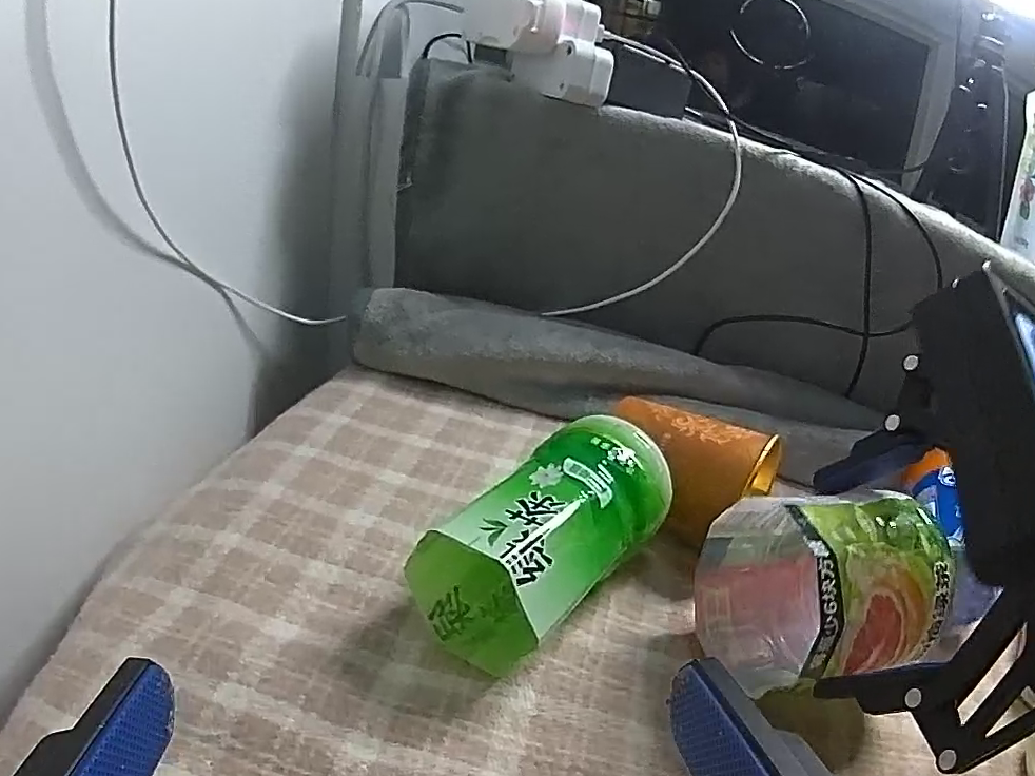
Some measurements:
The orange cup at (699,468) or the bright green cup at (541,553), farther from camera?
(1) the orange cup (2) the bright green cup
(1)
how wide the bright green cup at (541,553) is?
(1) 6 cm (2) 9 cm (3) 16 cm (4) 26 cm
(1)
